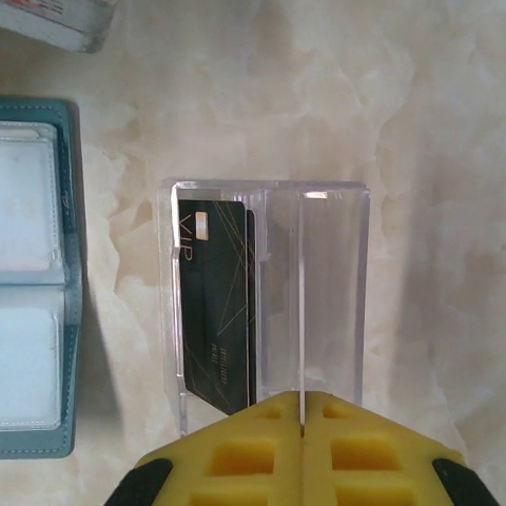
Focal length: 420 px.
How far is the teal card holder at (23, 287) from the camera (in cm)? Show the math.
True span ≈ 15.3 cm
Opposite edges: (23, 99), (23, 458)
Span in pixels = 458 − 99 = 359 px
Distance = focal length × true span / span in pixels = 420 × 15.3 / 359 = 17.9 cm
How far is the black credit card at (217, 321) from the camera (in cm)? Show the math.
True span ≈ 8.4 cm
Opposite edges: (215, 202), (220, 409)
Span in pixels = √((220 − 215)² + (409 − 202)²) = 207 px
Distance = focal length × true span / span in pixels = 420 × 8.4 / 207 = 17.0 cm
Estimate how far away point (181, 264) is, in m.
0.18
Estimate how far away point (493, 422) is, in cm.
21.9
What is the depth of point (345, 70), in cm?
18.6
